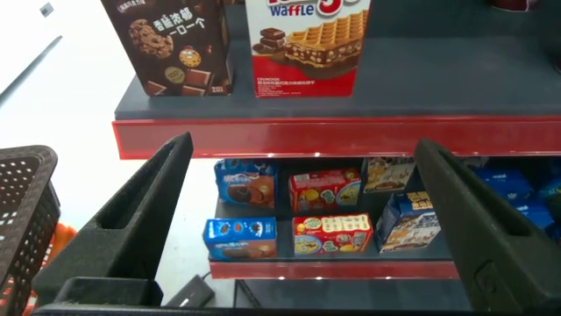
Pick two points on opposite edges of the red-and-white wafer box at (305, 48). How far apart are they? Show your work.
Actual size ~ 9.1 cm
Edges: (251, 48), (361, 48)
Size in the image = 361 - 251 = 110 px
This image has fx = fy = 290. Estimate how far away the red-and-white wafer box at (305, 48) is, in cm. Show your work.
Distance = focal length * actual size / size in the image = 290 * 9.1 / 110 = 24.0 cm
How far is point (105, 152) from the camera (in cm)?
123.3
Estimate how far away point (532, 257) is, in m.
0.07
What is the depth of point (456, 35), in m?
0.35
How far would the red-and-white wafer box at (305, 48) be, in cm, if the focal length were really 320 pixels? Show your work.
Distance = focal length * actual size / size in the image = 320 * 9.1 / 110 = 26.5 cm
